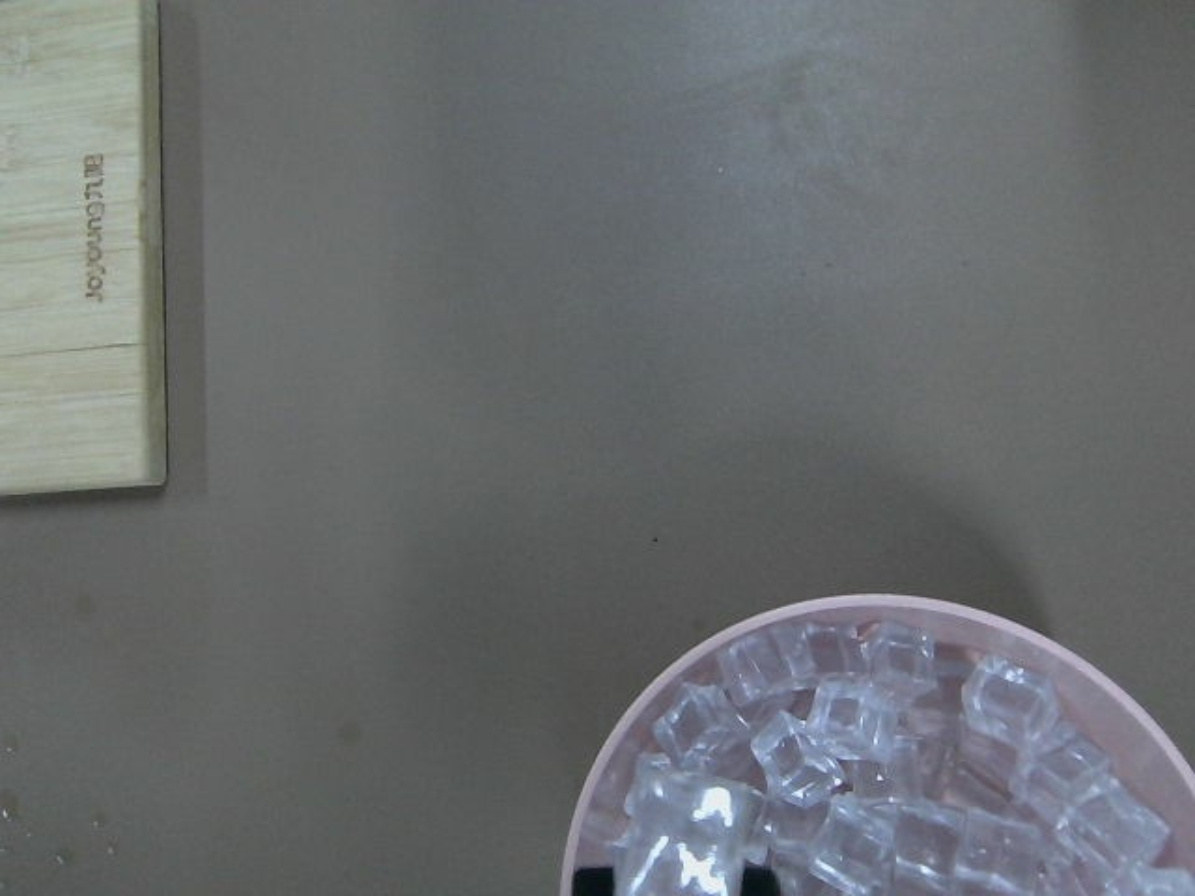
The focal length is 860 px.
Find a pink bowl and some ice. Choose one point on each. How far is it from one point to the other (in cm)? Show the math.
Pink bowl: at (1151, 764), depth ≈ 26.1 cm
Ice: at (803, 773), depth ≈ 30.9 cm
Offset across the image ≈ 9.7 cm
Depth offset = 30.9 - 26.1 = 4.8 cm
Straight-line distance = sqrt(offset across the image^2 + depth offset^2) = sqrt(9.7^2 + 4.8^2) = 10.8 cm
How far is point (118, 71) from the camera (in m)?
0.406
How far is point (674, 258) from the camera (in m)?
0.379
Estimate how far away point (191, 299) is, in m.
0.412
